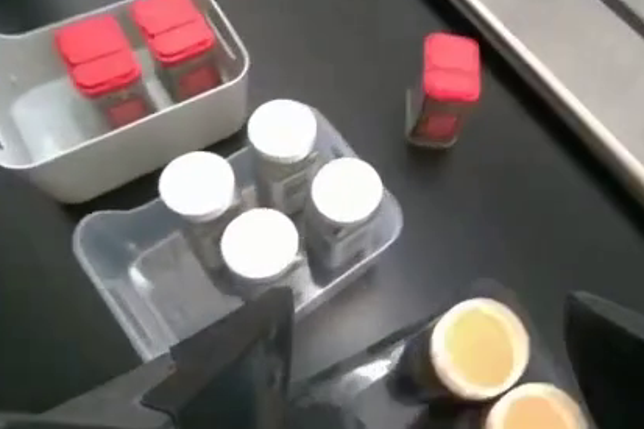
Prompt: As a diptych made by cutting this image in two, which panel shows the lid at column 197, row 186, right or left?
Response: left

Prompt: To back off from the white-lidded round spice jar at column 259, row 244, should the gripper head left or right in the camera's view?
Response: right

